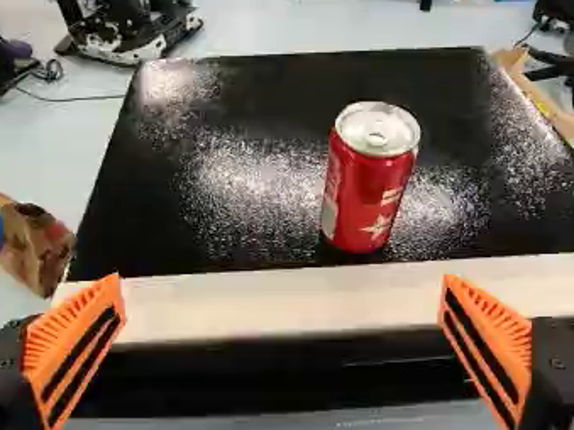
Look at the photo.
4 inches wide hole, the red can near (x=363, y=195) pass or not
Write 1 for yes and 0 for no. 1
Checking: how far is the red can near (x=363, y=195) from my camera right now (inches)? 10.5
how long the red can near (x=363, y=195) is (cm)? 11.2
